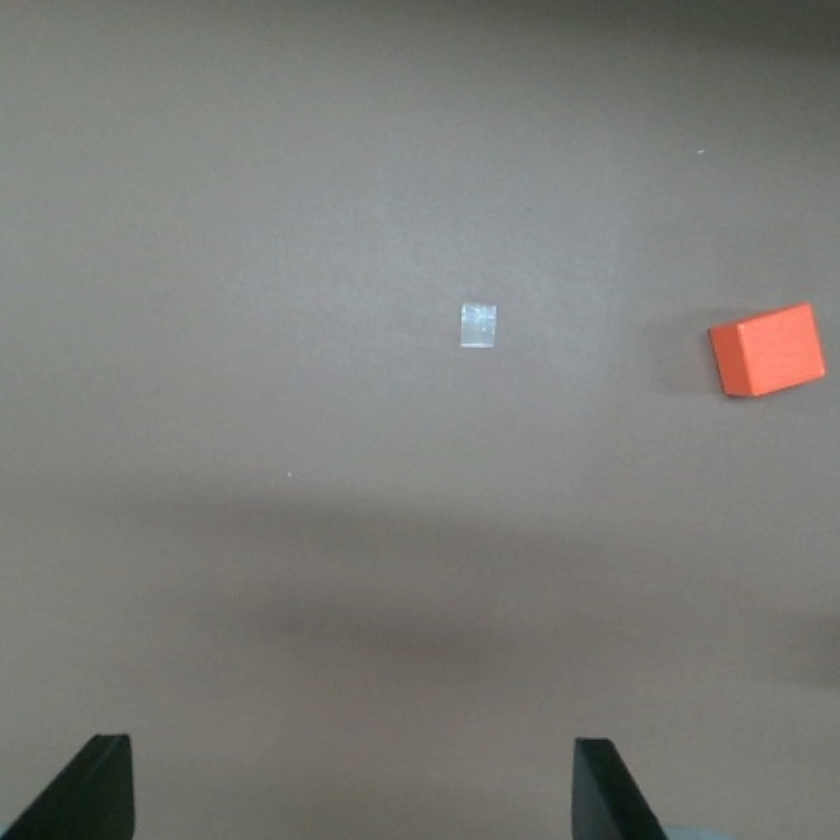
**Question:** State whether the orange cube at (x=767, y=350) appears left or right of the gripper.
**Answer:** Confirmed: right.

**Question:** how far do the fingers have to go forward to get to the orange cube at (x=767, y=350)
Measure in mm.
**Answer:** That'd be 332 mm.

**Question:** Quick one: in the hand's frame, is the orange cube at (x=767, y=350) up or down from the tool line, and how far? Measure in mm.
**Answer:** Move the gripper 113 mm up.

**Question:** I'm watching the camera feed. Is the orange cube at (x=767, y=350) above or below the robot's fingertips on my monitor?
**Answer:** The orange cube at (x=767, y=350) appears above the robot's fingertips in the image.

